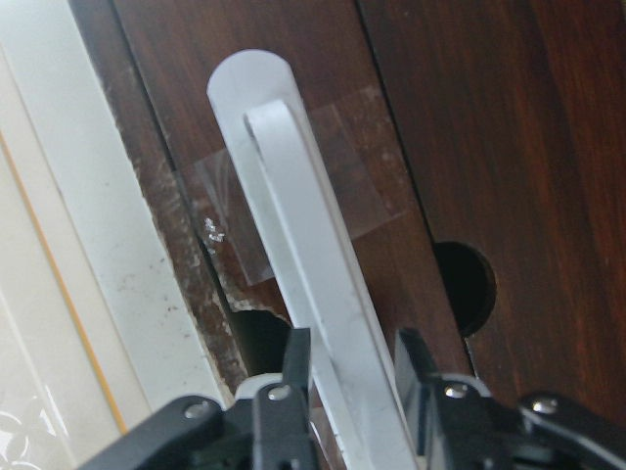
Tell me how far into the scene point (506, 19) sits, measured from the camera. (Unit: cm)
16.7 cm from the camera.
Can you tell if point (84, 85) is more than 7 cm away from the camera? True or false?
True
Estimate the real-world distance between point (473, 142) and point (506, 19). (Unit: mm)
roughly 46 mm
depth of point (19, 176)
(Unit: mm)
Depth: 158 mm.
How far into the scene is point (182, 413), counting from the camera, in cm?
9.8 cm from the camera.
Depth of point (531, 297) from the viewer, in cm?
Roughly 17.8 cm from the viewpoint.
